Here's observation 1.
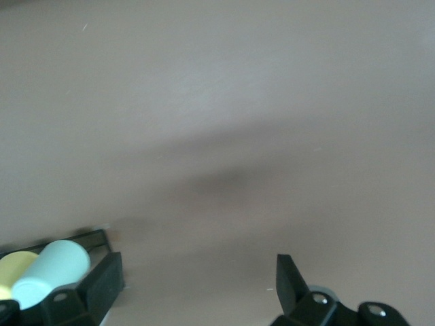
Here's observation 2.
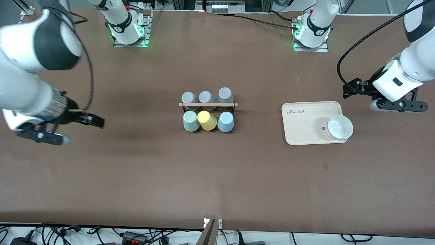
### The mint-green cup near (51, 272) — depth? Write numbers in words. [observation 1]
Fourteen inches

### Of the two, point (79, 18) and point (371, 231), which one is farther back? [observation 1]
Point (371, 231)

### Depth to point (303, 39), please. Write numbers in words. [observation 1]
Seventeen inches

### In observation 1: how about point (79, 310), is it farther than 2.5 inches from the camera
Yes

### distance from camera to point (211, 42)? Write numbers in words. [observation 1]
Seventeen inches

